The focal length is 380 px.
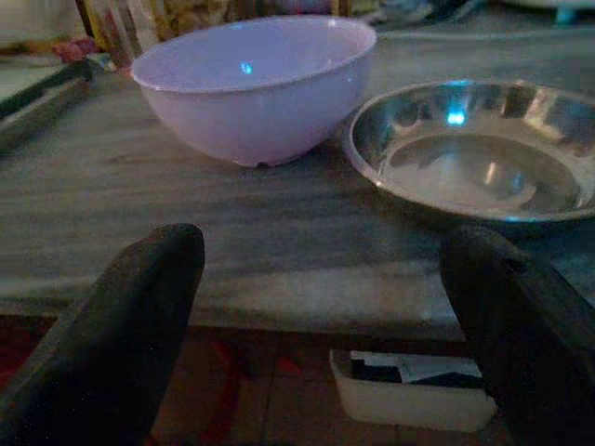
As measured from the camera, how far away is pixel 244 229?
0.645ft

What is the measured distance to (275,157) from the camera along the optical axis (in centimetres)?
22.5

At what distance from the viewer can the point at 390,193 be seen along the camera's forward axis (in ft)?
0.552

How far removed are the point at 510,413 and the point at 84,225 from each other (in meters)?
0.228

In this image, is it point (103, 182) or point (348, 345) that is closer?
point (348, 345)

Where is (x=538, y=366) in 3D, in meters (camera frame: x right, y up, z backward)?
(0.041, -0.025, -0.065)

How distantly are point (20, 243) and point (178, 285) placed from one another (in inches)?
7.29

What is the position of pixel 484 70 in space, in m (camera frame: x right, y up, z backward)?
(0.175, 0.145, -0.355)

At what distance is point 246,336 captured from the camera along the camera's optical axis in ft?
0.512

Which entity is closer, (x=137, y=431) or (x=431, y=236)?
(x=137, y=431)

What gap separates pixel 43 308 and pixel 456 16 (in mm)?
560

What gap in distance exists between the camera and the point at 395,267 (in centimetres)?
16.6

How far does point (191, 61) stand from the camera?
274 millimetres

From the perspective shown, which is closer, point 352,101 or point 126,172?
point 352,101

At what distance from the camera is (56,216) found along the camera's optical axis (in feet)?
0.761

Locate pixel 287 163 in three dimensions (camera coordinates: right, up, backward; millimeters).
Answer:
(-9, 37, -239)

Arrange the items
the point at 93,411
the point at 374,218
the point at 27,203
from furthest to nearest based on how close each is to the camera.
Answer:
the point at 27,203, the point at 374,218, the point at 93,411

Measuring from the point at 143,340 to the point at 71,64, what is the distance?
1.766 feet

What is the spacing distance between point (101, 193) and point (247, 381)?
0.686 meters

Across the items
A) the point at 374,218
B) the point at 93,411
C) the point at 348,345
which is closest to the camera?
the point at 93,411

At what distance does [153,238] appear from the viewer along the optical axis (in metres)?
0.086

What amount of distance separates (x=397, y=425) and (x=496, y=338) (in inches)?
29.88

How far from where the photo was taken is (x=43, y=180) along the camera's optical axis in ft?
0.882
